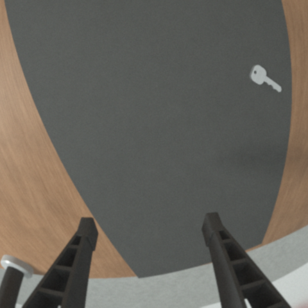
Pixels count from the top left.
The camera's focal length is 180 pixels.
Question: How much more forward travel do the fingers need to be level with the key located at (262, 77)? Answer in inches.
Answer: 4.1

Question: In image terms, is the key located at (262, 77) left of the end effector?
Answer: no

